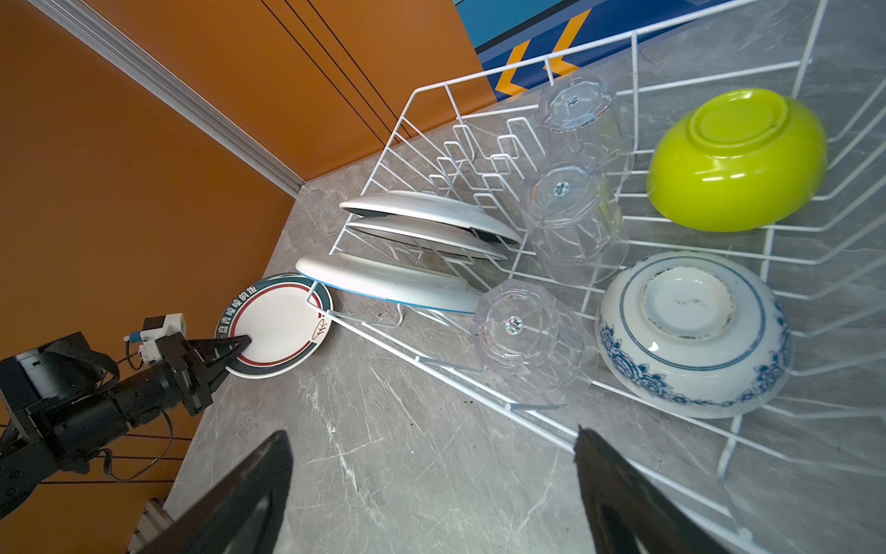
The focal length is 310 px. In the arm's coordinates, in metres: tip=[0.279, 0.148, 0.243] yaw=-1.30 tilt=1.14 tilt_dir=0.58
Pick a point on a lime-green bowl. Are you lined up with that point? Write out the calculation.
Lime-green bowl: pixel (739, 162)
Spot straight below the gripper: (583, 470)
Error right in the picture ≈ 0.163 m
Error up in the picture ≈ 0.165 m
Picture right, in the arm's axes = (cos(yaw), sin(yaw)) = (cos(-1.30), sin(-1.30)) = (0.267, -0.964)
Picture up, in the arm's axes = (-sin(yaw), cos(yaw)) = (0.964, 0.267)
Move = error right · picture right + error up · picture up = 0.163 · (0.267, -0.964) + 0.165 · (0.964, 0.267) = (0.203, -0.113) m
New position = tip + move = (0.279, 0.148) + (0.203, -0.113) = (0.482, 0.035) m
Length of the move = √(0.203² + (-0.113)²) = 0.232 m
Lined up (within 0.02 m)? 0.232 ≥ 0.02, so no
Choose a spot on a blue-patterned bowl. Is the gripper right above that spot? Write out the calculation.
Blue-patterned bowl: pixel (693, 333)
Spot straight below the gripper: (583, 470)
Error right in the picture ≈ 0.097 m
Error up in the picture ≈ 0.063 m
Picture right, in the arm's axes = (cos(yaw), sin(yaw)) = (cos(-1.30), sin(-1.30)) = (0.267, -0.964)
Picture up, in the arm's axes = (-sin(yaw), cos(yaw)) = (0.964, 0.267)
Move = error right · picture right + error up · picture up = 0.097 · (0.267, -0.964) + 0.063 · (0.964, 0.267) = (0.087, -0.077) m
New position = tip + move = (0.279, 0.148) + (0.087, -0.077) = (0.366, 0.071) m
Length of the move = √(0.087² + (-0.077)²) = 0.116 m
Lined up (within 0.02 m)? 0.116 ≥ 0.02, so no
